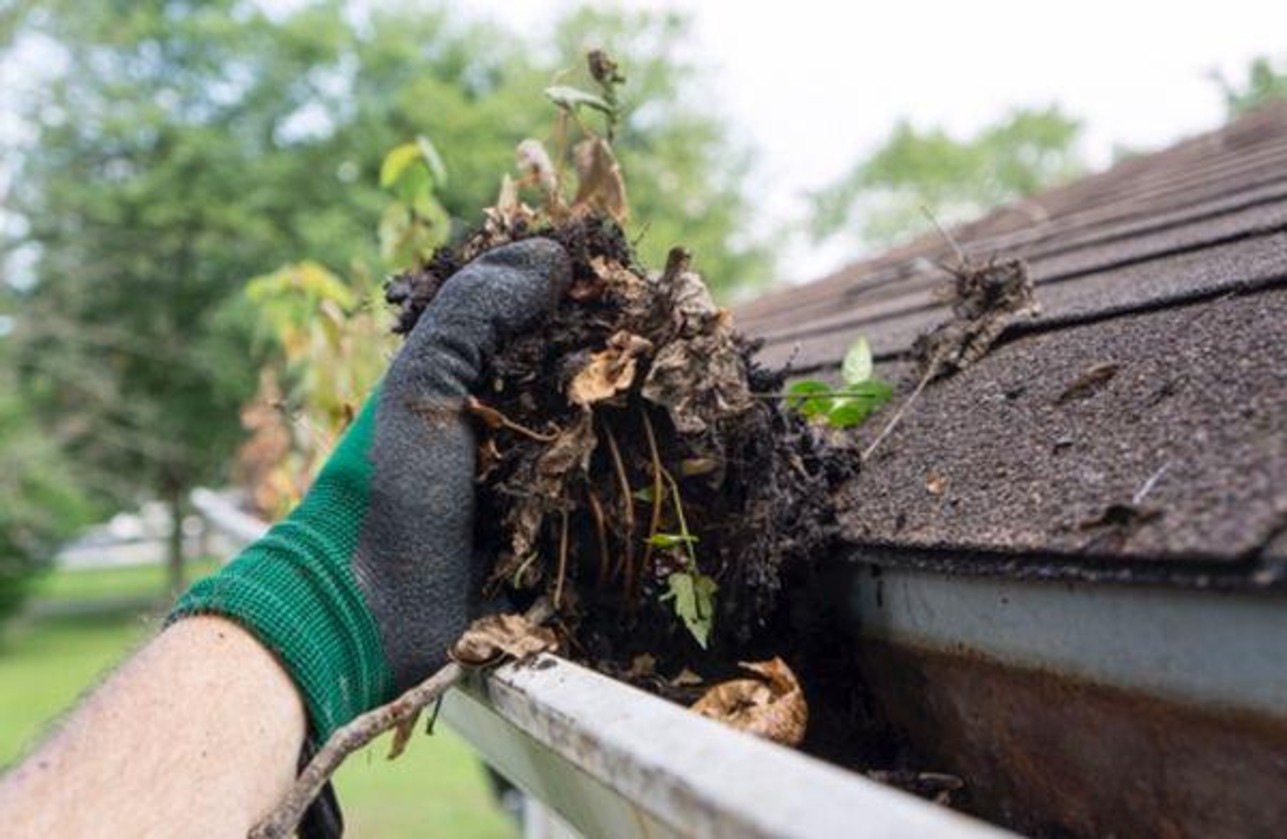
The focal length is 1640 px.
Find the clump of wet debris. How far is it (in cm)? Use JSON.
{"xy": [670, 466], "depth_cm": 58.2}
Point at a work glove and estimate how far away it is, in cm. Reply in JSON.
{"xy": [391, 509], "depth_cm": 58.1}
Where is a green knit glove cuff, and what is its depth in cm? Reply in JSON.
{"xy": [312, 591], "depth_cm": 56.9}
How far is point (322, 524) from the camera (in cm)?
58.2
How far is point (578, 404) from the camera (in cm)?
57.1
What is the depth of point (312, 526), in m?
0.58
